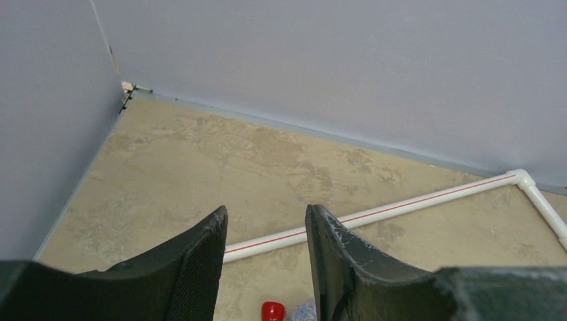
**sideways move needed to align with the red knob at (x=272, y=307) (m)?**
Approximately 0.015 m to the left.

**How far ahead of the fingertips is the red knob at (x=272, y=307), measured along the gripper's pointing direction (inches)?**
1.8 in or so.

